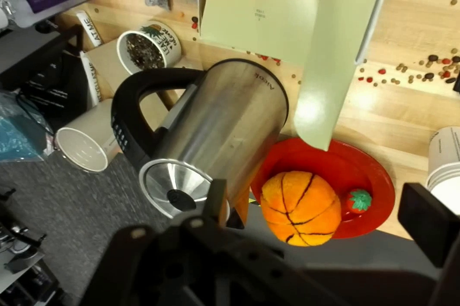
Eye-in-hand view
how wide is the orange pumpkin, more than 3 in?
(1) Yes
(2) No
(1) Yes
For this image, determine the depth of the orange pumpkin.
(1) 20 in
(2) 33 in
(1) 20 in
I want to know how far the red plate at (368, 173) is from the orange pumpkin at (301, 209).
(1) 8 in
(2) 5 in
(2) 5 in
